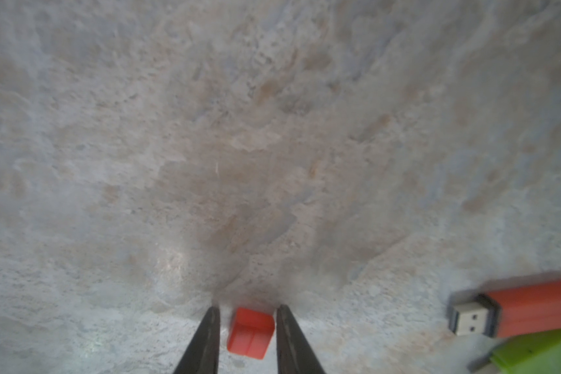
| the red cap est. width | 0.7 inches |
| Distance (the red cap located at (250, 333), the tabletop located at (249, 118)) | 3.1 inches |
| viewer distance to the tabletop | 2.9 inches |
